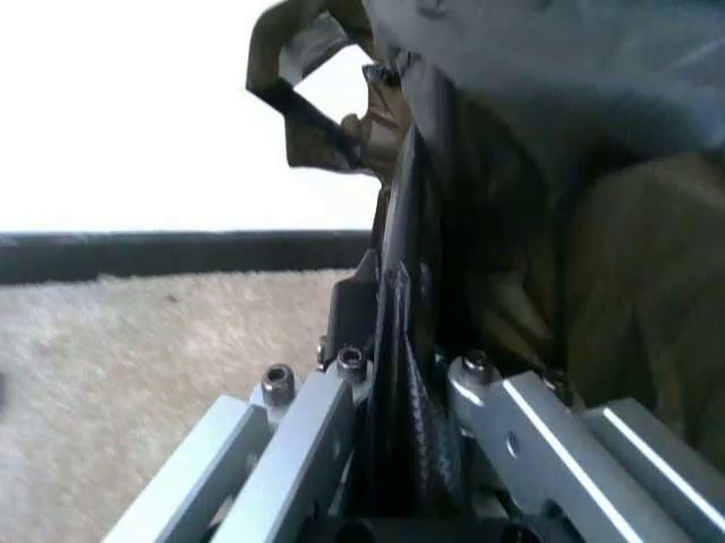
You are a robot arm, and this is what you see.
The surface at <198, 293> and the surface at <250, 123> differ in depth, and the closer of them is the surface at <250, 123>.
The camera's distance to the surface at <215, 434> comes out to 75 millimetres.
The real-world distance between the surface at <75, 425> and the surface at <215, 434> is approximately 366 millimetres.
